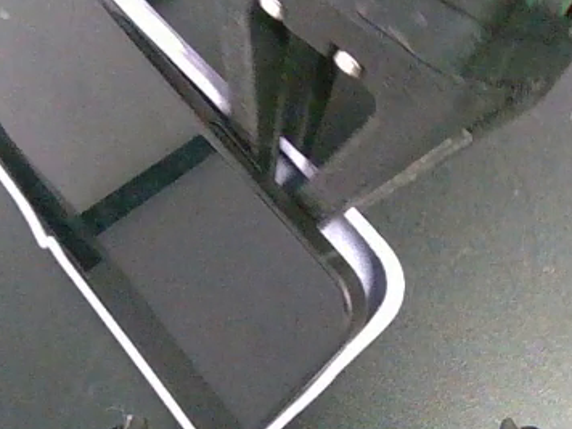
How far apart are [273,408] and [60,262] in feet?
0.277

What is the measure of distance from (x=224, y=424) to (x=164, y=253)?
1.79 inches

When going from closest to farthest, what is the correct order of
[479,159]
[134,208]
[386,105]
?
[386,105] → [134,208] → [479,159]

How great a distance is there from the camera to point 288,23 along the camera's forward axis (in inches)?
5.00

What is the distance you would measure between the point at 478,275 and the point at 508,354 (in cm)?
2.4

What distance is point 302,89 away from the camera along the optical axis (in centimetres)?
15.9

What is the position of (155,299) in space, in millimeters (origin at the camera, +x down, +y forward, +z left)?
(22, 162, 33)

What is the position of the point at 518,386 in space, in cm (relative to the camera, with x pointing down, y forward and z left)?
(4.8, 17.3, -6.5)

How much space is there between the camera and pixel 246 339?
149 mm

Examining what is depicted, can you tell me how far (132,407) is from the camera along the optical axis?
18.4 cm

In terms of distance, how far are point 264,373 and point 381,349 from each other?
0.047 meters

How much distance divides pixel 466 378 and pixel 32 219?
0.442 ft

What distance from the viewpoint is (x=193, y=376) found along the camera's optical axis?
16.0 cm

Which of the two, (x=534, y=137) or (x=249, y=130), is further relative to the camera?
(x=534, y=137)

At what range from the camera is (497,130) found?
0.649 ft

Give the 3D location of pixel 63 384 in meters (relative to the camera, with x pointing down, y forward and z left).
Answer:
(0.051, 0.189, 0.066)

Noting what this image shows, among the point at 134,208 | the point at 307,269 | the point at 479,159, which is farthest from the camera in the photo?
the point at 479,159

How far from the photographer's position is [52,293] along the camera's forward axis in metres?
0.198

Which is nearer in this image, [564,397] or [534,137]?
[564,397]

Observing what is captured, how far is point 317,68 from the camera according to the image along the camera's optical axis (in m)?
0.158

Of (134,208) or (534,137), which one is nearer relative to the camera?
(134,208)

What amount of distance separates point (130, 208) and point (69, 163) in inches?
0.95

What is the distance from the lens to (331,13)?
116mm
